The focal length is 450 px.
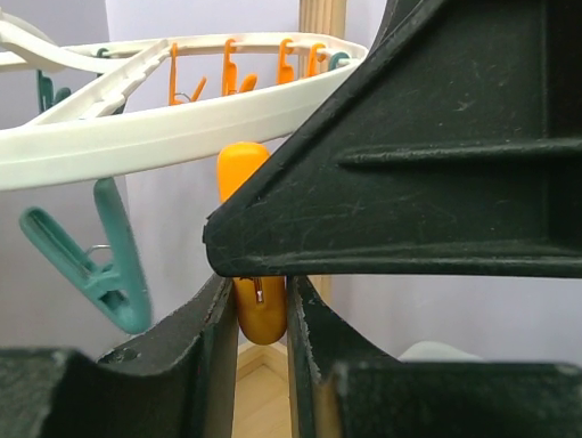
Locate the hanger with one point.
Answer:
[90,143]

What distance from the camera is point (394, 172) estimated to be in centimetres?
9.2

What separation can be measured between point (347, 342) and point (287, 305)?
0.084 ft

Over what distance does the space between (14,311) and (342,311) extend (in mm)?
450

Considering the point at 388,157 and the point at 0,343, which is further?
the point at 0,343

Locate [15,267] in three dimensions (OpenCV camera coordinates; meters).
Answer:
(-0.359, 0.063, 0.569)

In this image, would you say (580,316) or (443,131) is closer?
(443,131)

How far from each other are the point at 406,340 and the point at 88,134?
2.003ft

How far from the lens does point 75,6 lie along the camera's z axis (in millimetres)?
587

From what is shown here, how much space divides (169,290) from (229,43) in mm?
499

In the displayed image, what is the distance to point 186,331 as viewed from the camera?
0.089 metres

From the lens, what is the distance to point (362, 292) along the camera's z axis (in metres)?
0.647

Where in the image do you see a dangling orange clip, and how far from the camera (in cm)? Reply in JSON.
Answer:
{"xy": [238, 163], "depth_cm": 11.3}

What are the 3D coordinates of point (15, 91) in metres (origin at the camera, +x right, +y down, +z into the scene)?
(-0.350, -0.161, 0.555)

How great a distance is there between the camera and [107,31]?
63.3 cm

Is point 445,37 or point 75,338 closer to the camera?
point 445,37

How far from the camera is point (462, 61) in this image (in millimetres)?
89

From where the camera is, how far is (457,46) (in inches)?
3.51

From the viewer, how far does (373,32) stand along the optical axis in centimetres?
48.1
